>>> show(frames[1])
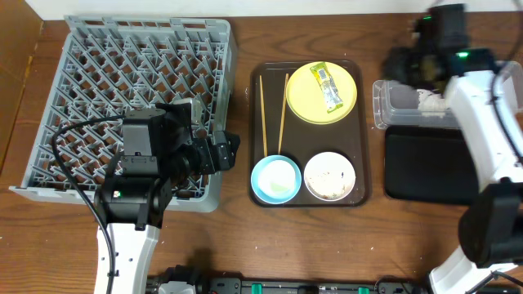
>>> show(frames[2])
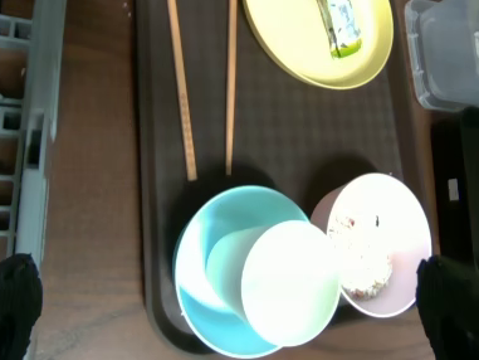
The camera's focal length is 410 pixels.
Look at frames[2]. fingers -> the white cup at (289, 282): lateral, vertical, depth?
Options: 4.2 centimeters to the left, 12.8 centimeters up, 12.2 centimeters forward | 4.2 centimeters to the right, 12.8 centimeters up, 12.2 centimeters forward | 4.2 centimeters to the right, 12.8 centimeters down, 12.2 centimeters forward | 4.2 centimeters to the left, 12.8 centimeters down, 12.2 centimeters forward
4.2 centimeters to the right, 12.8 centimeters down, 12.2 centimeters forward
